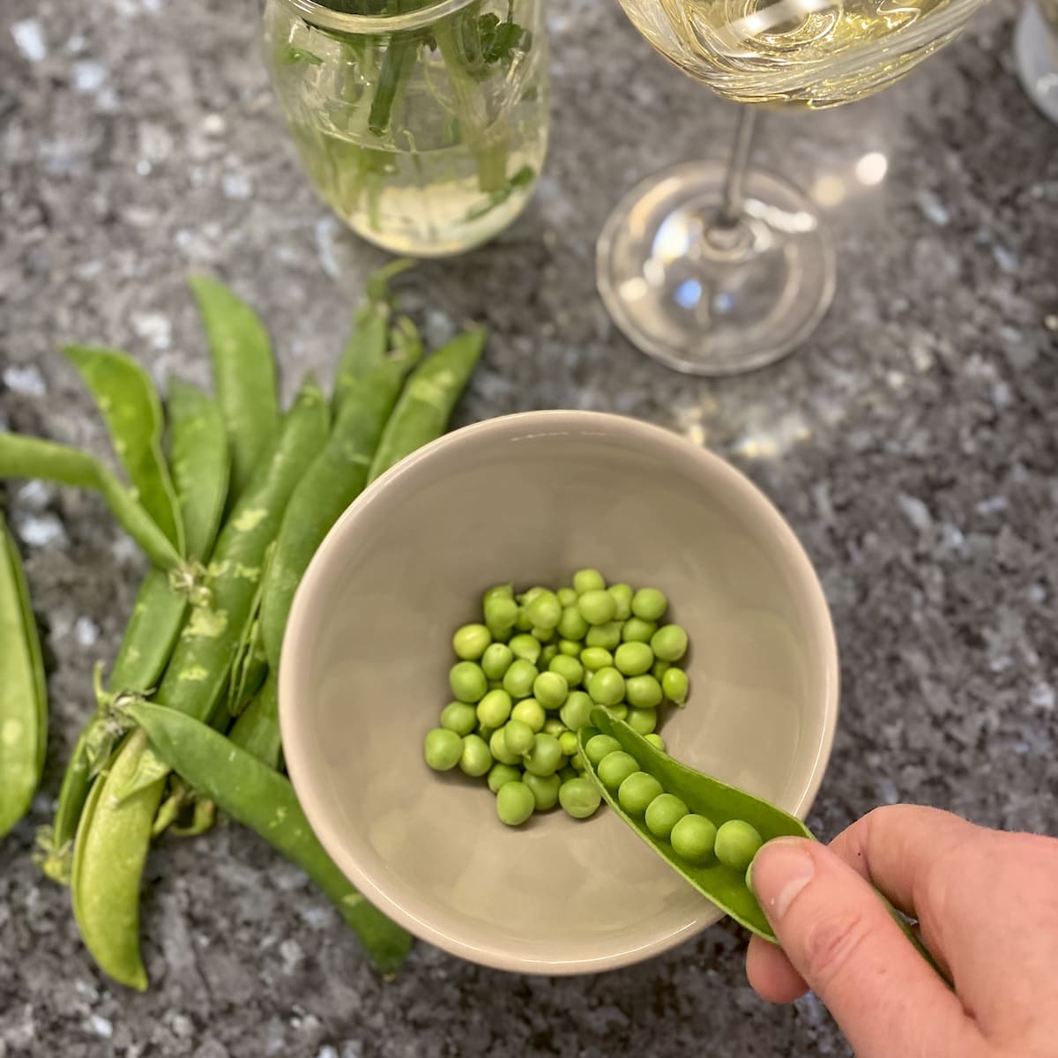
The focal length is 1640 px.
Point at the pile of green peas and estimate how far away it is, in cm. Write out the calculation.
Position in the image: (554, 688)
Edge pixels: (435, 771), (661, 592)
Size in the image = sqrt((661 - 435)**2 + (771 - 592)**2) = 288 px
Physical size ~ 6.8 cm
Depth = focal length * physical size / size in the image = 1640 * 6.8 / 288 = 38.7 cm
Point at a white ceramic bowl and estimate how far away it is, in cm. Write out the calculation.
Position in the image: (406, 661)
Edge pixels: (364, 894), (724, 462)
Size in the image = sqrt((724 - 364)**2 + (894 - 462)**2) = 562 px
Physical size ~ 12.7 cm
Depth = focal length * physical size / size in the image = 1640 * 12.7 / 562 = 37.1 cm
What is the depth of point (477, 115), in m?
0.38
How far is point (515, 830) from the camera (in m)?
0.38
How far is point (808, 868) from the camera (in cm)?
31.1
